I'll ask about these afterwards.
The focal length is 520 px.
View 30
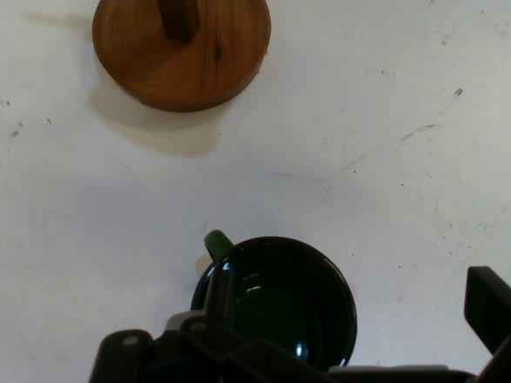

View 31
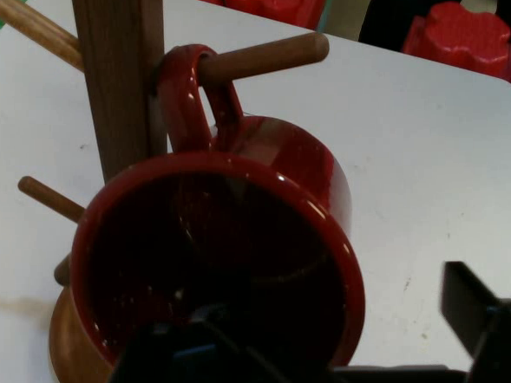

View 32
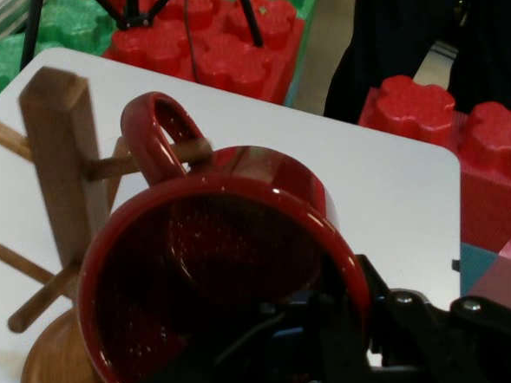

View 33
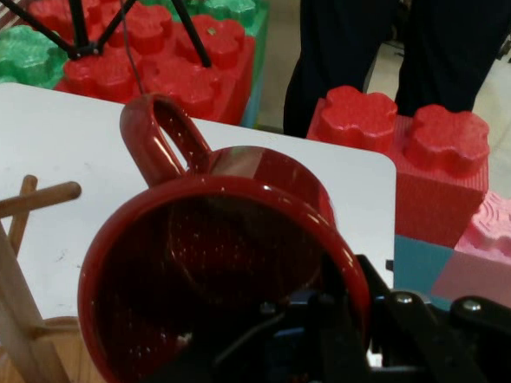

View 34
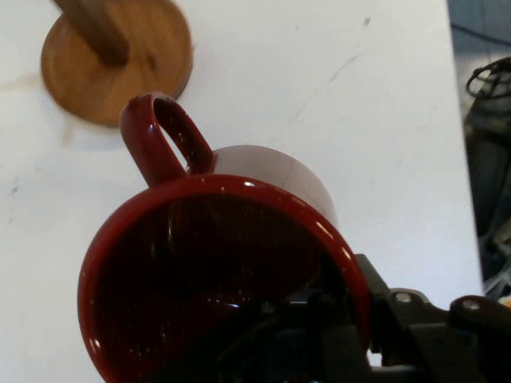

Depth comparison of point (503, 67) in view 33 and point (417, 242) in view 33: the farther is point (503, 67) in view 33.
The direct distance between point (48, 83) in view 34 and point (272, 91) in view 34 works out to 20.8 cm.
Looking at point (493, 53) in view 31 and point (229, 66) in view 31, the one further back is point (493, 53) in view 31.
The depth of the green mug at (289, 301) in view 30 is 34.4 cm.
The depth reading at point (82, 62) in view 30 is 44.5 cm.
